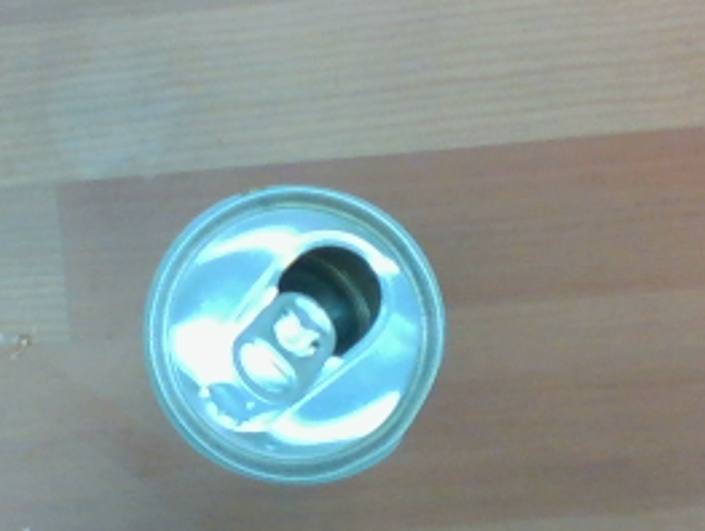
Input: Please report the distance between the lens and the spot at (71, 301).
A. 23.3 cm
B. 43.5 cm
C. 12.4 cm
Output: B
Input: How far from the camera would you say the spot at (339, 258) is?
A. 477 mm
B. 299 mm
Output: B
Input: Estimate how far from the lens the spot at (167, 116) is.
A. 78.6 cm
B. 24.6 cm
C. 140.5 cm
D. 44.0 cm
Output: D
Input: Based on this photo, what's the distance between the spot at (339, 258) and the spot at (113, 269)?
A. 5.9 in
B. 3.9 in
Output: A
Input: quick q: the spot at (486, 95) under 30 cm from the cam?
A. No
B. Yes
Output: A
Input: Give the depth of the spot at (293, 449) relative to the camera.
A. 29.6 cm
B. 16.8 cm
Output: A
